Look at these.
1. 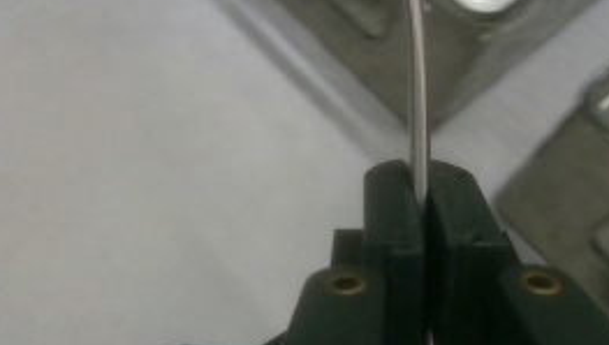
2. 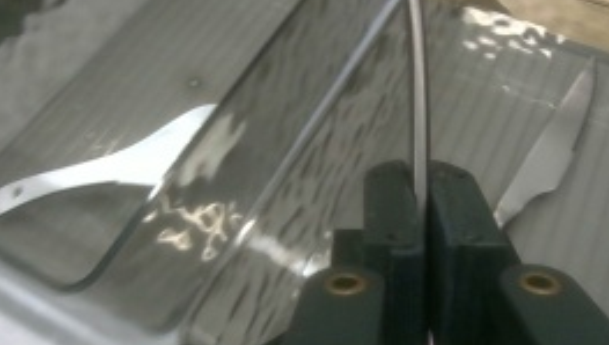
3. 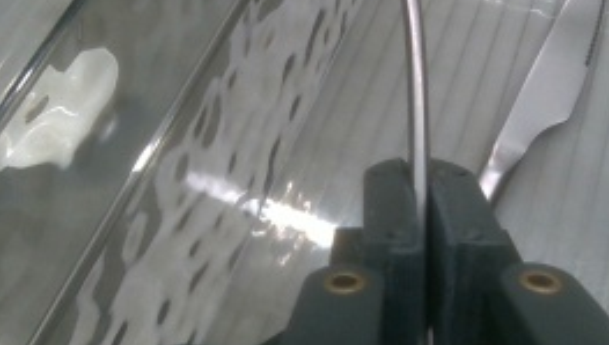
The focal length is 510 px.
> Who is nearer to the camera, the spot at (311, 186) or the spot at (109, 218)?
the spot at (109, 218)
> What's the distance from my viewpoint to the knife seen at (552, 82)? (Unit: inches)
around 7.4 inches
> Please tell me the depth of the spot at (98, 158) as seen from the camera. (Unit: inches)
around 6.3 inches
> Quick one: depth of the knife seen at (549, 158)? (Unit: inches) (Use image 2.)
around 9.9 inches
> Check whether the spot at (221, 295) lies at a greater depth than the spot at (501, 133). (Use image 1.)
no
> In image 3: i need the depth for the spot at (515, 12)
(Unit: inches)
around 8.0 inches
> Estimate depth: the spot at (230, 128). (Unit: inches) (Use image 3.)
around 5.6 inches
